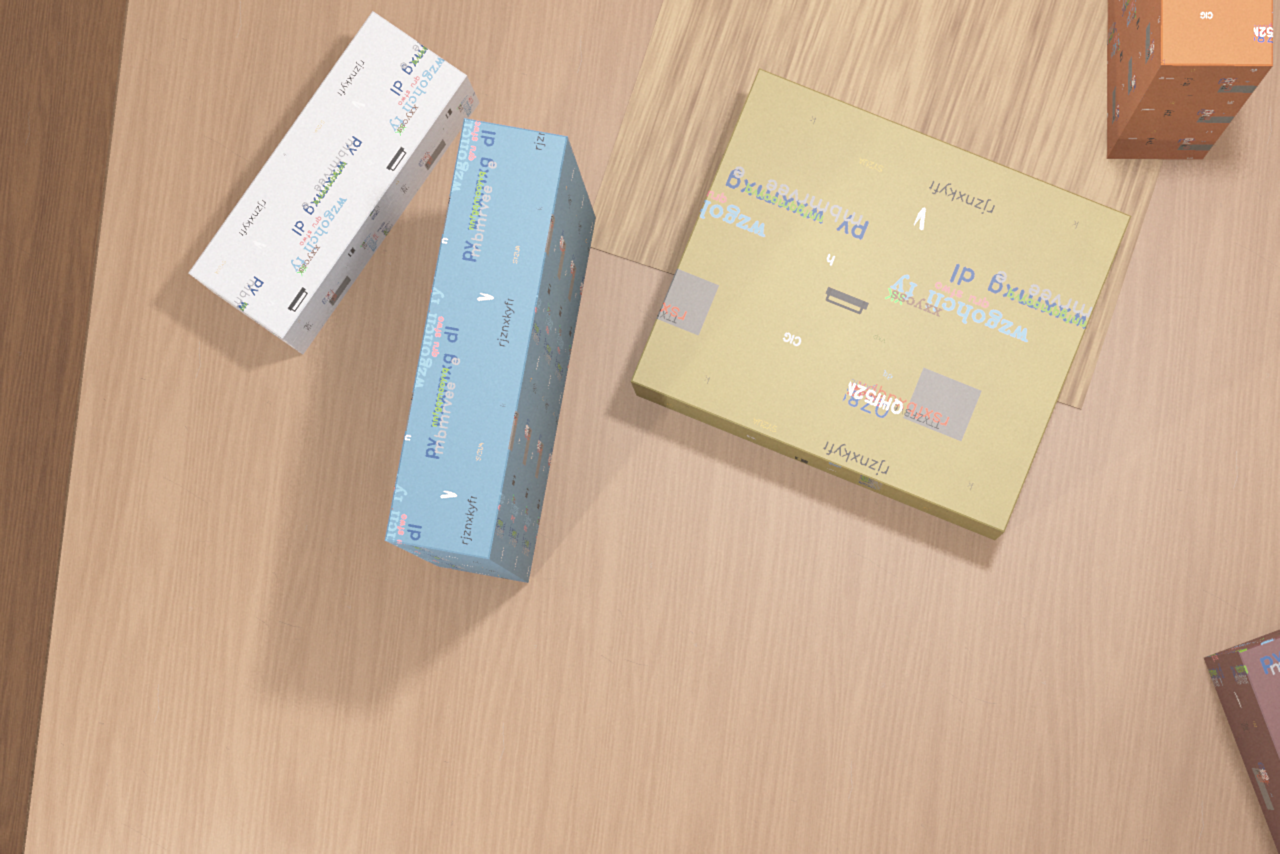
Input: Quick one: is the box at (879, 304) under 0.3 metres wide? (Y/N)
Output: Y
